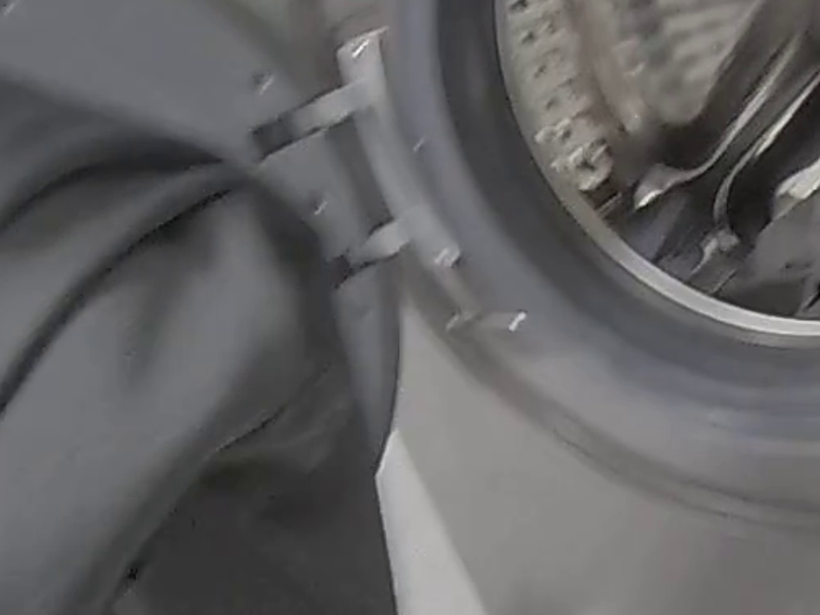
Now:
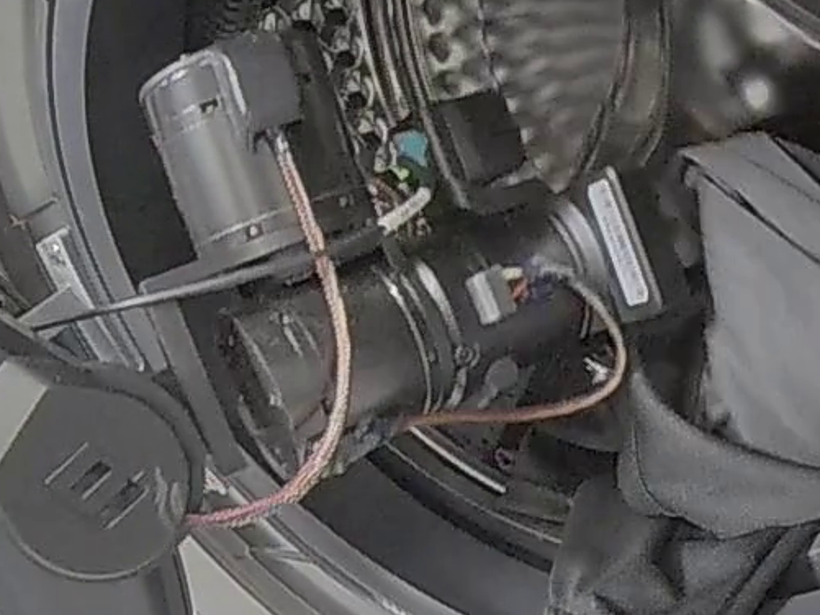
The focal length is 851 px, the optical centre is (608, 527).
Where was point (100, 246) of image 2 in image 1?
[417, 43]
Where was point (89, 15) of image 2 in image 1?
out of view
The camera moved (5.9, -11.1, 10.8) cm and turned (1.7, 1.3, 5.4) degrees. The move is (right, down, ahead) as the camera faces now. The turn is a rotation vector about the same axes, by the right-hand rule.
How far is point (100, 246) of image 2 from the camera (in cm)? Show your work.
Same point in image 1: (417, 43)
Lens distortion: too large to triangulate
Estimated depth ~ 26.6 cm
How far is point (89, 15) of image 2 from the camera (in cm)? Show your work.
Same point in image 1: out of view, so can't triangulate
Estimated depth ~ 19.5 cm
